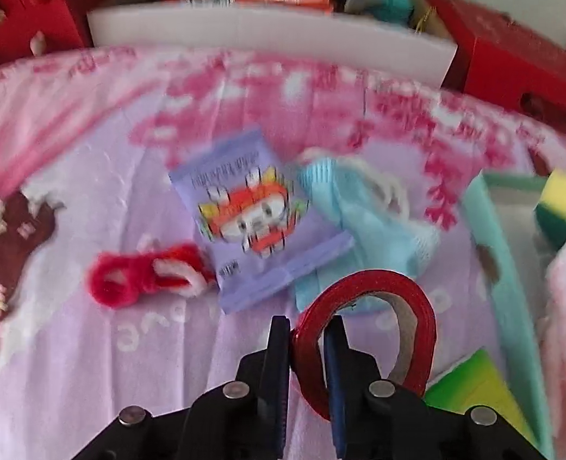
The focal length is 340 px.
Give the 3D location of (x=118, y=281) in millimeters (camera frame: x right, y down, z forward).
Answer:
(-76, 23, 139)

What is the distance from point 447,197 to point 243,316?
5.96 inches

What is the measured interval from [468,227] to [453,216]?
12 mm

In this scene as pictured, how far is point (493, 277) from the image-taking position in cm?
16.5

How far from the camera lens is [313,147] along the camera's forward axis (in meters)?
0.22

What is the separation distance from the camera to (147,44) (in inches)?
12.09

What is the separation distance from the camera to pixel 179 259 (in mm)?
142

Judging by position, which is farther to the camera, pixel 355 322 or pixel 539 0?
pixel 539 0

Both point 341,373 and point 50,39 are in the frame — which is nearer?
point 341,373

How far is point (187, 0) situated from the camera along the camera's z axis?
320 mm

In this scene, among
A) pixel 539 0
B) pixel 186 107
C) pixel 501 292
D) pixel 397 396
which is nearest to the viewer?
pixel 397 396

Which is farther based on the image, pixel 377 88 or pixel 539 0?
pixel 539 0

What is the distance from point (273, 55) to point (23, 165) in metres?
0.24

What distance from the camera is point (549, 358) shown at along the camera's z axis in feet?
0.42

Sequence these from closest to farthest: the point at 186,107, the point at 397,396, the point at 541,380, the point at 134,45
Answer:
the point at 397,396 → the point at 541,380 → the point at 186,107 → the point at 134,45

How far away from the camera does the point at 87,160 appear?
196 millimetres

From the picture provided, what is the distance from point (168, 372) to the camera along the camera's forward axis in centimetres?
13.4

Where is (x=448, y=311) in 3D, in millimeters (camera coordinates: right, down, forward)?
(89, 44, 161)

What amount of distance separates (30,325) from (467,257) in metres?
0.25

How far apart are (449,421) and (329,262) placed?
3.78 inches

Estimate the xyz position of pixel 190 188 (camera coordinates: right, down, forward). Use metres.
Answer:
(-0.051, -0.023, 0.179)

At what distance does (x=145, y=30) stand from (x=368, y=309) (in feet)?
1.14

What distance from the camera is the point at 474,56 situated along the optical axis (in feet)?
1.02
